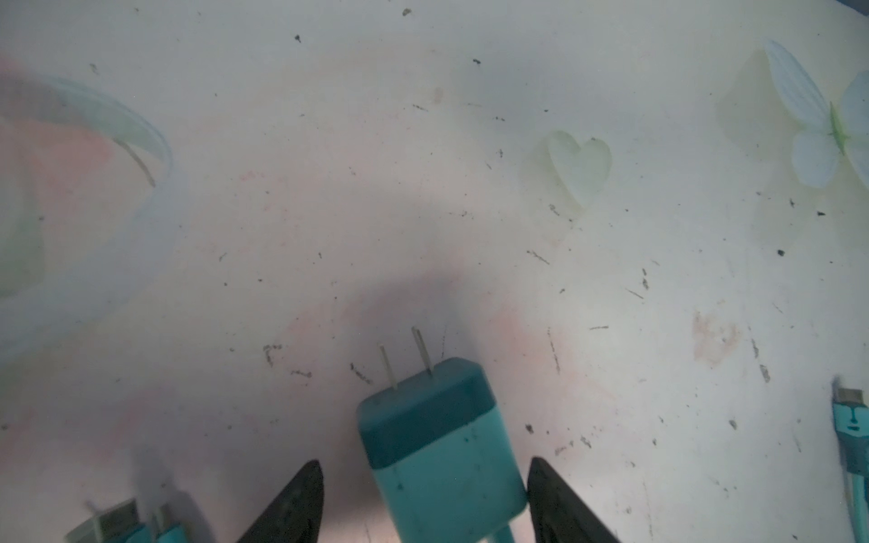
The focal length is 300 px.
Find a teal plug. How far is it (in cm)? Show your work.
Pixel: (441, 437)
Edges: (370, 465), (503, 421)
Apparent span = √((503 - 370)² + (465 - 421)²) = 140 px
Real span ≈ 3.9 cm
Depth = focal length · real span / apparent span = 300 · 3.9 / 140 = 8.4 cm
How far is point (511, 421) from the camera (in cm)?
12.0
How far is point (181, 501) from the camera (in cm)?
9.4
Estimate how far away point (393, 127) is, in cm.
12.2
